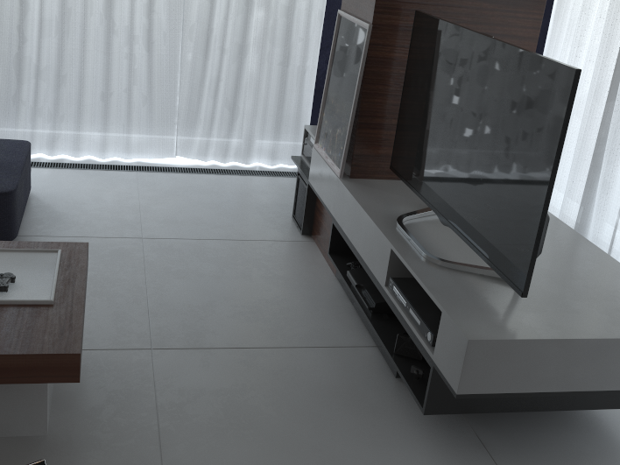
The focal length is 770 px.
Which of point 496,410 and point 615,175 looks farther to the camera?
point 615,175

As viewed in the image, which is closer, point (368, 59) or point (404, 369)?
point (404, 369)

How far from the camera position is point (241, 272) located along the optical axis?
3.67m

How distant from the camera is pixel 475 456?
2.61 metres

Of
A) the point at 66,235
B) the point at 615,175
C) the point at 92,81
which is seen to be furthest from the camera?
the point at 92,81

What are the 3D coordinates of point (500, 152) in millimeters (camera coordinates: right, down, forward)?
(617, -260, 2532)

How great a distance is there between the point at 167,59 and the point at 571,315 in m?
3.18

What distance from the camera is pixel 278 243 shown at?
13.3ft

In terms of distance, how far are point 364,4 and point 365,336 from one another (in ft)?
4.75

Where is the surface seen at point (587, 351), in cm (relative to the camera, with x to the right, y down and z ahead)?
(84, 36, 241)

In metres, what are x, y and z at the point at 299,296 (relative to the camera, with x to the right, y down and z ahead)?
(-0.05, 0.29, 3.52)

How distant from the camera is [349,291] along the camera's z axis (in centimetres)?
336

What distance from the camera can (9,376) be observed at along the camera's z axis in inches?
87.7

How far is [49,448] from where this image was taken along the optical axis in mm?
2365

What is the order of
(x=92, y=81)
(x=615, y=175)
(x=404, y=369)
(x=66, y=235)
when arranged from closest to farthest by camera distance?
1. (x=404, y=369)
2. (x=66, y=235)
3. (x=615, y=175)
4. (x=92, y=81)

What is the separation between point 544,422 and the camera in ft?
9.34

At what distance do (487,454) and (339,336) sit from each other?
2.67ft

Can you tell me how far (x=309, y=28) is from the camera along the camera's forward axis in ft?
16.2

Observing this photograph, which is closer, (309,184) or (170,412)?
(170,412)

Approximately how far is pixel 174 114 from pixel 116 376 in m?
2.55

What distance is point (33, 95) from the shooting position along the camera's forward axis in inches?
185

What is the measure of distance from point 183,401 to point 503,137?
139 centimetres

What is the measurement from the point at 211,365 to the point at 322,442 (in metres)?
0.56
